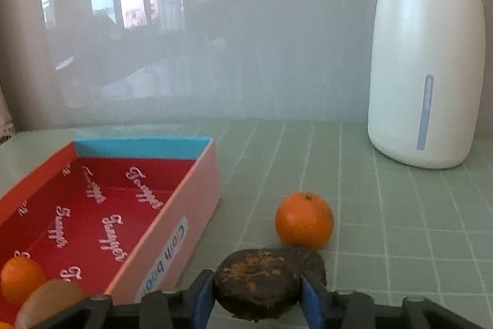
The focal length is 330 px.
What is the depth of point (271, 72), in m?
0.427
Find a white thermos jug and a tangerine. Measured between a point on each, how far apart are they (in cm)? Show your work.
White thermos jug: pixel (428, 49), depth: about 25.0 cm
Tangerine: pixel (305, 221), depth: about 21.6 cm
Offset across the image: about 20.0 cm
Depth offset = 25.0 - 21.6 = 3.4 cm
Total distance = sqrt(offset across the image^2 + depth offset^2) = sqrt(20.0^2 + 3.4^2) = 20.3 cm
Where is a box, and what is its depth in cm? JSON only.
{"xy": [113, 217], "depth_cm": 28.0}
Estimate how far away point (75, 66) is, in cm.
49.2
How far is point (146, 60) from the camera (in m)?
0.460
